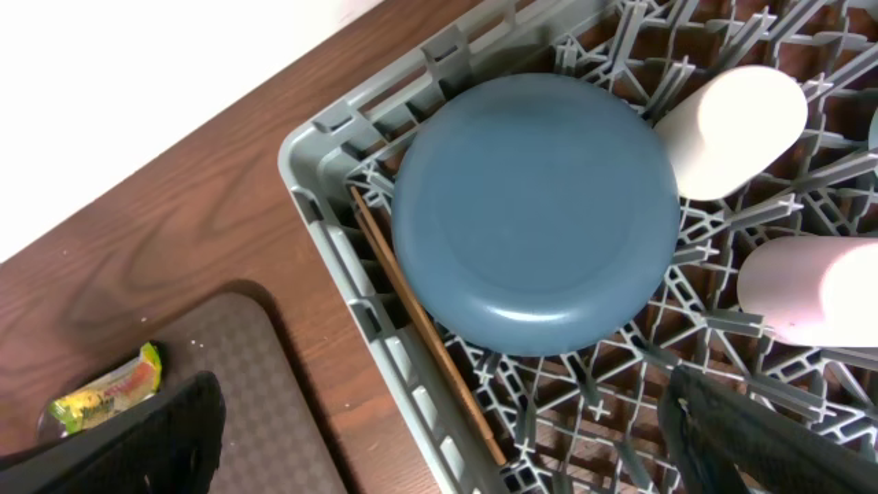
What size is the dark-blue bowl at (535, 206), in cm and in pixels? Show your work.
True span ≈ 18.0 cm
Opposite edges: (393, 214), (679, 214)
Span in the image = 679 − 393 = 286 px
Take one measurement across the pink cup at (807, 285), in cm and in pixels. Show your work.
True span ≈ 6.7 cm
Opposite edges: (807, 236), (807, 345)
Span in the image = 345 − 236 = 109 px
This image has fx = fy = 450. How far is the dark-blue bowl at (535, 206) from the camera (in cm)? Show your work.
Depth = focal length × true span ÷ span in the image = 450 × 18.0 ÷ 286 = 28.3 cm
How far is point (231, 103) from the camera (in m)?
0.462
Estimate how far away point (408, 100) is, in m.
0.360
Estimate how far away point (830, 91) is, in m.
0.323
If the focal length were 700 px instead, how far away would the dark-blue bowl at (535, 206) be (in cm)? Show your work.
Depth = focal length × true span ÷ span in the image = 700 × 18.0 ÷ 286 = 44.1 cm
